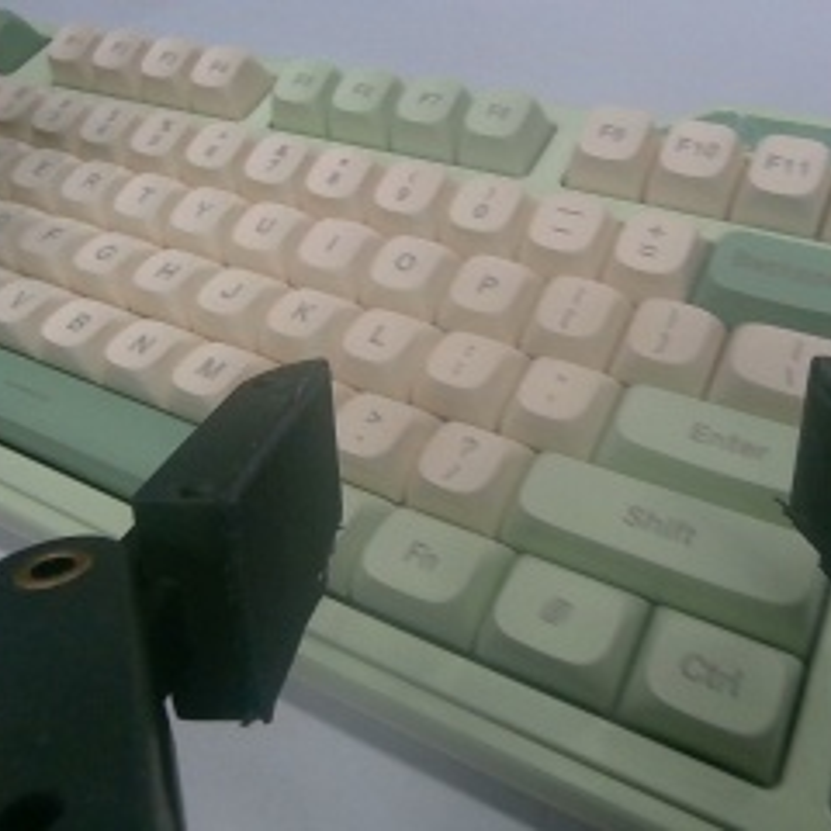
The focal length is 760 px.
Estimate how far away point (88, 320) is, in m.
0.160
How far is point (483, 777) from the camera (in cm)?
12.6
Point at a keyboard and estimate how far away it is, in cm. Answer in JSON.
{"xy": [569, 282], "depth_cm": 14.8}
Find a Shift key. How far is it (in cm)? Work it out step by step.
Location: (718, 562)
Endpoints: (520, 490), (819, 601)
Span in pixels = √((819 - 520)² + (601 - 490)²) = 319 px
True span ≈ 4.8 cm
Depth = focal length × true span / span in pixels = 760 × 4.8 / 319 = 11.4 cm
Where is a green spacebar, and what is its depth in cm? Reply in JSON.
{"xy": [70, 424], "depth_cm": 14.5}
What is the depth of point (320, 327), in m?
0.150
